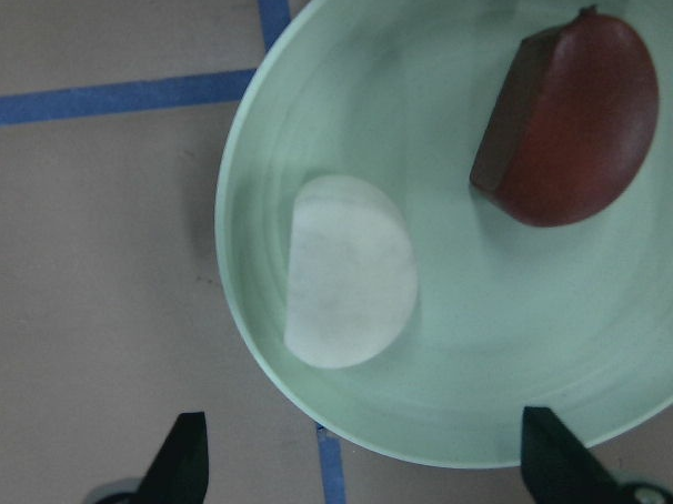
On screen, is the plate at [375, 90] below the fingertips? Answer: No.
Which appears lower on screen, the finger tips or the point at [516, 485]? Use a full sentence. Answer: In the image, the point at [516, 485] appears lower than the finger tips.
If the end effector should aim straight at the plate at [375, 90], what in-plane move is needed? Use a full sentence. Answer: To line the gripper up with the plate, it should move 0.6 centimetres right and 10.6 centimetres up.
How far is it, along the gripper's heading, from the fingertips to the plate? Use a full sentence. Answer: To be level with the plate, the gripper must still advance 2.7 centimetres.
